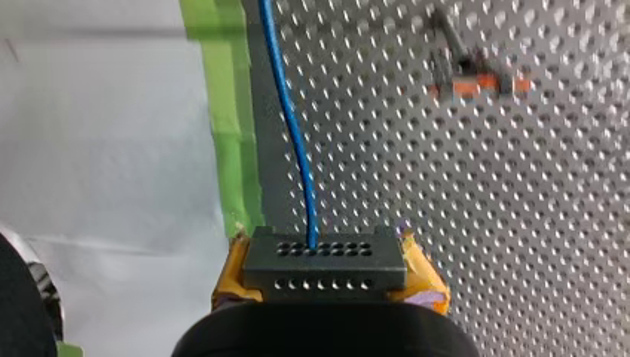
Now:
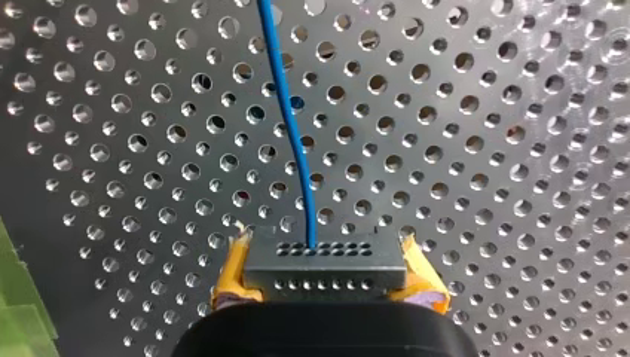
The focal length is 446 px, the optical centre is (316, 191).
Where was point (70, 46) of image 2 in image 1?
[327, 134]
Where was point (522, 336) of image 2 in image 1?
[523, 324]
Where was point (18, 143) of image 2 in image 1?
[284, 171]
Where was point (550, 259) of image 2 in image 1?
[551, 289]
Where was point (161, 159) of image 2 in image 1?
[354, 194]
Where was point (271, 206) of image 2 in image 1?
[404, 228]
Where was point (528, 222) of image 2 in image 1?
[544, 268]
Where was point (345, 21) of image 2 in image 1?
[473, 152]
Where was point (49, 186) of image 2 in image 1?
[291, 194]
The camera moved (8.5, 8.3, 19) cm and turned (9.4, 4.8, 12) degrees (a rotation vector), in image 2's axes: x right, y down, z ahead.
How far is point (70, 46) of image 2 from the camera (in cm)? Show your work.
Same point in image 1: (327, 134)
Lens distortion: small
Without the rotation = (327, 134) rotated by (-9.4, -4.8, -12) degrees = (285, 210)
Disparity in x = 285 - 70 = 215 px
Pixels from centre = 285 - 316 = -31 px
Depth = (focal length * move right - pixels from centre * move ahead) / disparity = (446 * 8.5 - (-31) * 19) / 215 = (3791 - (-589)) / 215 = 4380 / 215 = 20.4 cm
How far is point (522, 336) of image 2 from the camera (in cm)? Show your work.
Same point in image 1: (523, 324)
Lens distortion: small
Without the rotation = (523, 324) rotated by (-9.4, -4.8, -12) degrees = (520, 357)
Disparity in y = 357 - 336 = 21 px
Pixels from centre = 357 - 191 = 166 px
Depth = (focal length * move down - pixels from centre * move ahead) / disparity = (446 * 8.3 - 166 * 19) / 21 = (3701.8 - 3154) / 21 = 547.8 / 21 = 26.1 cm
